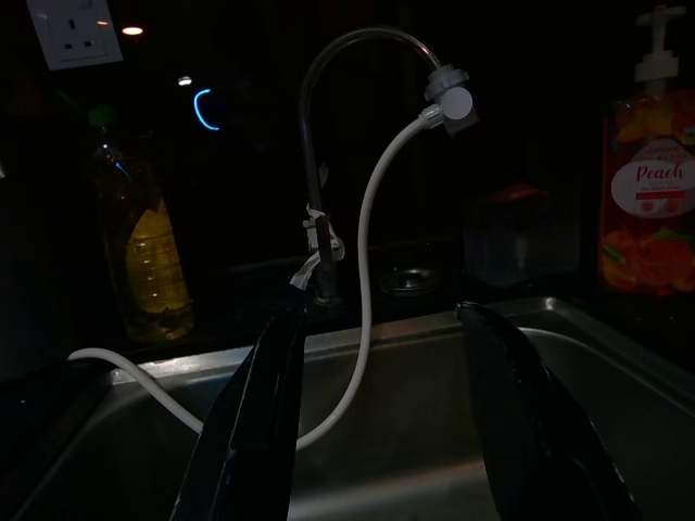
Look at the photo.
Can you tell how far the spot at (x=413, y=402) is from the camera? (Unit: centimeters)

49.7 centimeters

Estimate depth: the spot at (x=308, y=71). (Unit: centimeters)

44.4 centimeters

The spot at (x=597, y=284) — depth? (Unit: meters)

0.477 meters

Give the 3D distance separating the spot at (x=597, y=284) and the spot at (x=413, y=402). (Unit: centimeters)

24.3 centimeters

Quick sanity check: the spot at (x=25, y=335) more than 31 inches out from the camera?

No

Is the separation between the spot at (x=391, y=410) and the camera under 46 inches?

Yes

